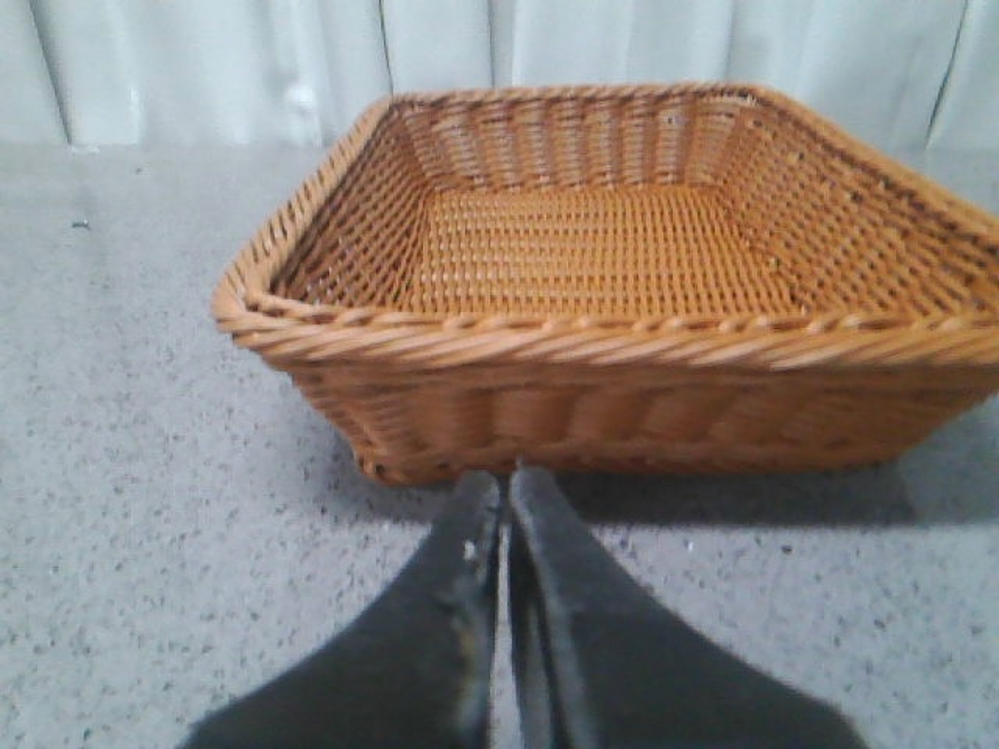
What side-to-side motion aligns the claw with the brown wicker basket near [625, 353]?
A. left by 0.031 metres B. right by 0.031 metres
B.
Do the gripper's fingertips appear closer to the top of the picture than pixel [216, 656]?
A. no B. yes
B.
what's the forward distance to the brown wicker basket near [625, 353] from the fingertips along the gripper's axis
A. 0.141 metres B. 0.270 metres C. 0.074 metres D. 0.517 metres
C.
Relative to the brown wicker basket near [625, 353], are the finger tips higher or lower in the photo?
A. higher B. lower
B.
